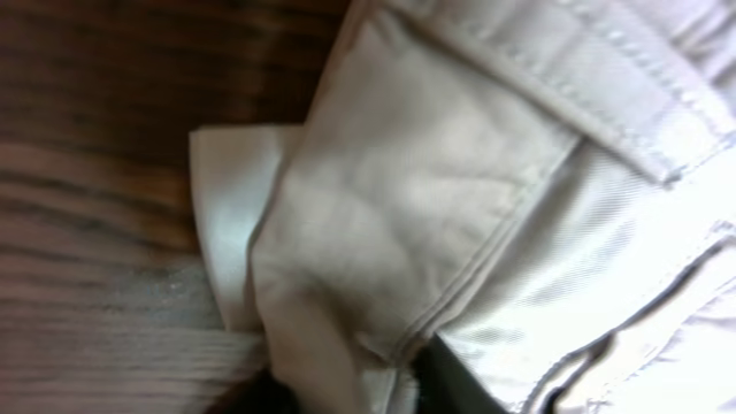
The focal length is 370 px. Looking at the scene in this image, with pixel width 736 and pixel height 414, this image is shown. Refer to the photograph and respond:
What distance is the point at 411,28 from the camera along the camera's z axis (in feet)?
0.233

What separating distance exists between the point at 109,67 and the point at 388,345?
0.084 m

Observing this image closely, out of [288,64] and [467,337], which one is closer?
[288,64]

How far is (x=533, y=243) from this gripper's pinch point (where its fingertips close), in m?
0.052

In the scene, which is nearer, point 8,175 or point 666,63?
point 8,175

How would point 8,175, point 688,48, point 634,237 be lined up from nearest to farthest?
point 8,175
point 688,48
point 634,237

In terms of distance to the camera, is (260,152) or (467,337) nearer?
(260,152)

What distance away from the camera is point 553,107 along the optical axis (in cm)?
8.7

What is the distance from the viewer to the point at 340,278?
0.292 feet

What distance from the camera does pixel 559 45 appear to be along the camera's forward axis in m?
0.081

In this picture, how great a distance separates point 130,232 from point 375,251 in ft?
0.170

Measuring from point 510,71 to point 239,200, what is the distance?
0.064 meters

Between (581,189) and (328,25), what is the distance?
77 mm

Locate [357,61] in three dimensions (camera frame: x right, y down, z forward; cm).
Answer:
(-0.2, -2.8, 7.2)

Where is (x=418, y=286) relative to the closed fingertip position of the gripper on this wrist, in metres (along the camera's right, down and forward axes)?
(0.013, -0.013, 0.001)

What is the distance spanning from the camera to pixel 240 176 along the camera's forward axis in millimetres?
75

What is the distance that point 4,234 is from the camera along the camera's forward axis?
6.9 centimetres

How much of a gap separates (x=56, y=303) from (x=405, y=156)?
0.079m

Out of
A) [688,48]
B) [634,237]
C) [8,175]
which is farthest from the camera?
[634,237]

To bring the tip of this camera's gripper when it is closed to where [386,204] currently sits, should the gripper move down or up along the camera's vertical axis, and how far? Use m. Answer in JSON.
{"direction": "up", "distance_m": 0.035}

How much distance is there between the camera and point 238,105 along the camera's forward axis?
69 millimetres

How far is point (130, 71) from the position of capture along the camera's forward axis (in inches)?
2.46

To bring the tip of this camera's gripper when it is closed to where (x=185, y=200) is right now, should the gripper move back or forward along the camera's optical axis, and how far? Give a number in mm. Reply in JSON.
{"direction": "back", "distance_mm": 21}

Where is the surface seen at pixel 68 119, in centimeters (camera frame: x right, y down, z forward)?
(-5.2, -1.5, 6.3)

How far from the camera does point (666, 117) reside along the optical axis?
0.096 m

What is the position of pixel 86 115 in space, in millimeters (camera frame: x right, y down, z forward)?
(-49, -16, 64)

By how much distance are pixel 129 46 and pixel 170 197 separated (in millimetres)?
27
